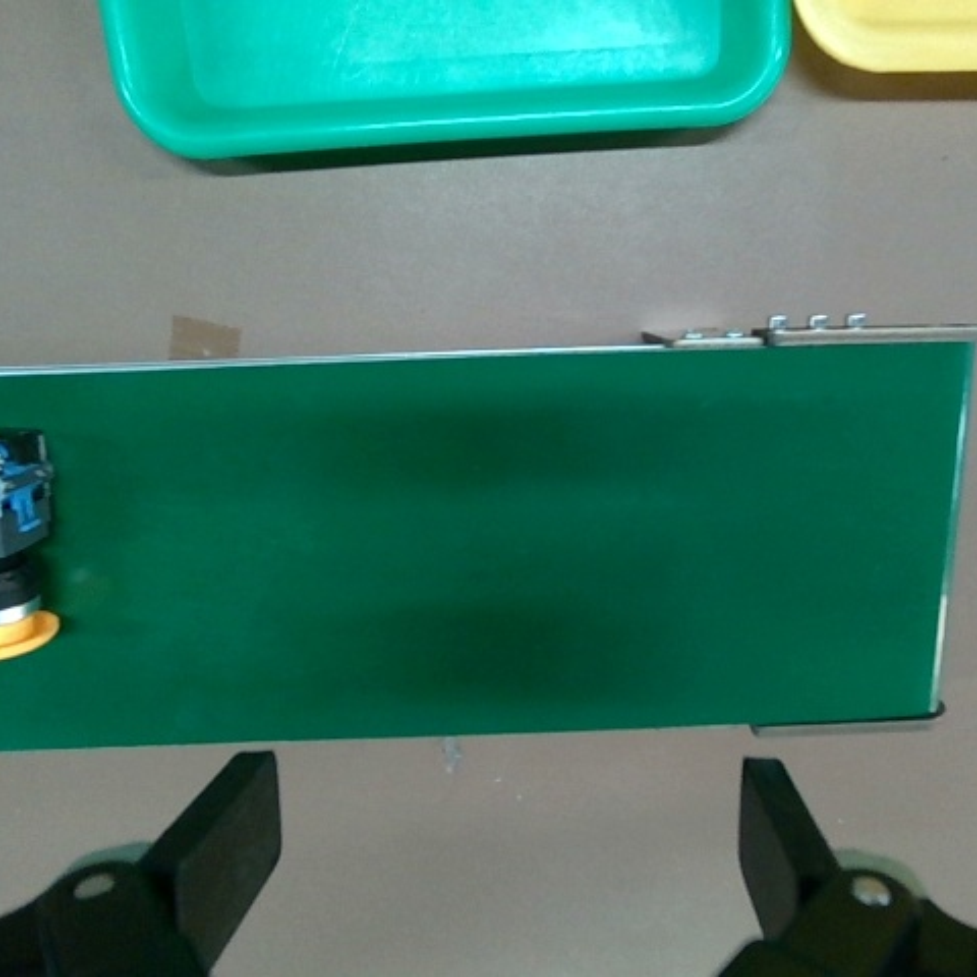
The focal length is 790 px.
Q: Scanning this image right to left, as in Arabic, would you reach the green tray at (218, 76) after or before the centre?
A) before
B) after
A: B)
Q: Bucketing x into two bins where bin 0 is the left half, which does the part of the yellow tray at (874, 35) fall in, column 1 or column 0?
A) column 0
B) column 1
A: B)
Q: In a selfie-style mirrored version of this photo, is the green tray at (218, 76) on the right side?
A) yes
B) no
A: A)
